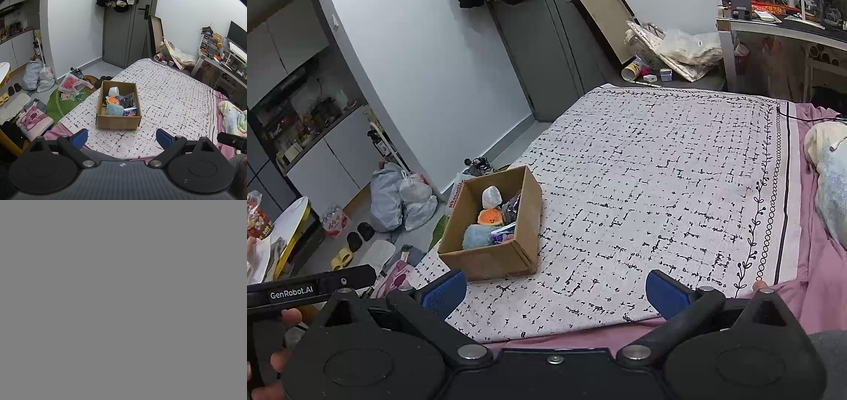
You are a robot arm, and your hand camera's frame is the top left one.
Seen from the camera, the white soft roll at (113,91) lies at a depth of 496mm.
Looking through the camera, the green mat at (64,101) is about 1086mm away.
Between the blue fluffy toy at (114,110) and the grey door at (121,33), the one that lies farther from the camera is the grey door.
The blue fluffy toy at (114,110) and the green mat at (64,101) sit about 895mm from each other.
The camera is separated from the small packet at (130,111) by 410mm.
